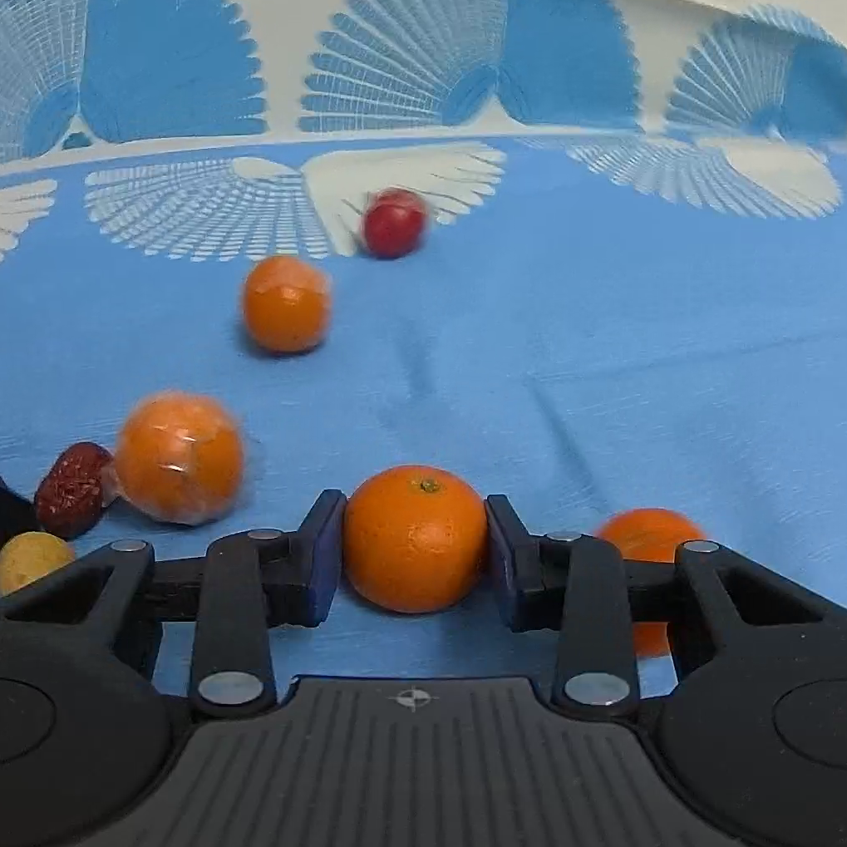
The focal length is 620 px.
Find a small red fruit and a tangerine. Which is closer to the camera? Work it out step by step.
Small red fruit: pixel (394, 223), depth ≈ 27.6 cm
Tangerine: pixel (415, 537), depth ≈ 12.3 cm
Comparison: 12.3 < 27.6
Closer: tangerine
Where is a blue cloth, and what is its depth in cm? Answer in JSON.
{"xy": [754, 387], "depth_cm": 20.7}
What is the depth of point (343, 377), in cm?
21.4
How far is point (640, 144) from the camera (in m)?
0.43
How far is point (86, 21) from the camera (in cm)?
33.5
